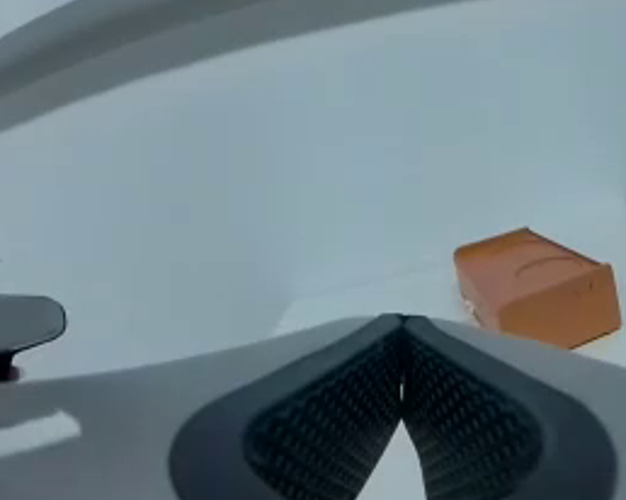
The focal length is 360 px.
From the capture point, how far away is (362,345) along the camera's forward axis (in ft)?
0.344

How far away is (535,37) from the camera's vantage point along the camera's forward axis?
24.54 inches

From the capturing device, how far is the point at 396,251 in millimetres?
802

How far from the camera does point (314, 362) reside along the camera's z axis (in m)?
0.095

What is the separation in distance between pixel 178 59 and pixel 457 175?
0.701m

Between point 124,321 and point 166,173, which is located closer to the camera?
point 166,173

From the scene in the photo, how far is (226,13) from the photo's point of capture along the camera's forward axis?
75.2cm

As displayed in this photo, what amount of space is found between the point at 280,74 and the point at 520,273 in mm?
635

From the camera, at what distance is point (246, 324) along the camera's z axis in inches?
35.84

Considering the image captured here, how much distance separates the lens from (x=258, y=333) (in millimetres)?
910

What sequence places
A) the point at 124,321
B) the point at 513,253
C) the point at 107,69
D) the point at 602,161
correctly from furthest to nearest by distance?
1. the point at 124,321
2. the point at 107,69
3. the point at 602,161
4. the point at 513,253

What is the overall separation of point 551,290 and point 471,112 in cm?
49.9

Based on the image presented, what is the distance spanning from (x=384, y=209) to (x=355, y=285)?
0.180m

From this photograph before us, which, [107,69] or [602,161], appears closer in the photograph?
[602,161]

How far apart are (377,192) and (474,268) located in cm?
31.9

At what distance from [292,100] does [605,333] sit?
71.3 cm

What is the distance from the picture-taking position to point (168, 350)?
38.30 inches

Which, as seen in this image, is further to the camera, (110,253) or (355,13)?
(110,253)

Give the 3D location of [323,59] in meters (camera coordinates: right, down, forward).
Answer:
(0.008, -0.407, 0.734)

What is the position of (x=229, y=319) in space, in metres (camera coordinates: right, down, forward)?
(-0.195, 0.163, 0.916)

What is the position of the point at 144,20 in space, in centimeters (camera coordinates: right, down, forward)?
(-44.4, -51.6, 78.5)

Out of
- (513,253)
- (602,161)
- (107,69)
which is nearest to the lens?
(513,253)

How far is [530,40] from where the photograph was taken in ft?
2.058
